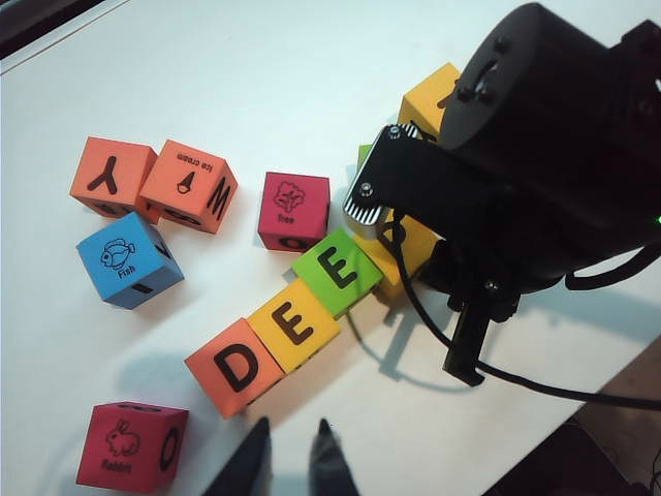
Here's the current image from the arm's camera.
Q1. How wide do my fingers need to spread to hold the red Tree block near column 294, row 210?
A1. About 5.2 centimetres.

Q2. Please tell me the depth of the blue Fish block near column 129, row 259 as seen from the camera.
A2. 34.9 centimetres or so.

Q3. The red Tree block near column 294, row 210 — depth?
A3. I'd estimate 36.0 centimetres.

